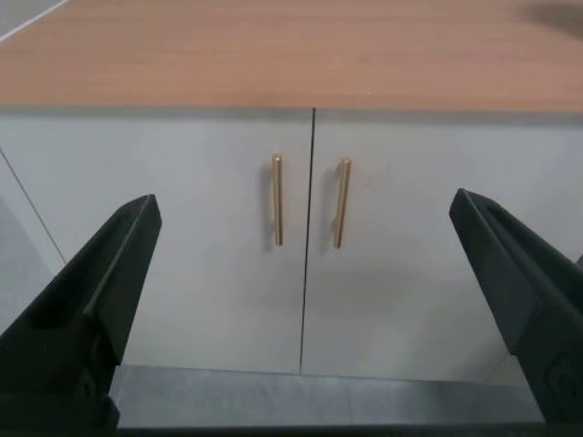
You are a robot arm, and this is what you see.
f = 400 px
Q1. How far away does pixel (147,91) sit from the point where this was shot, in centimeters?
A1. approx. 41.8 centimeters

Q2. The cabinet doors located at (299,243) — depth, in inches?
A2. approx. 23.2 inches

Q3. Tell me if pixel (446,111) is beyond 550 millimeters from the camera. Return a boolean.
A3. false

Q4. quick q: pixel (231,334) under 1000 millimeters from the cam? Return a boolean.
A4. true

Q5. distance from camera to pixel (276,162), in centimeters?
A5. approx. 46.2 centimeters

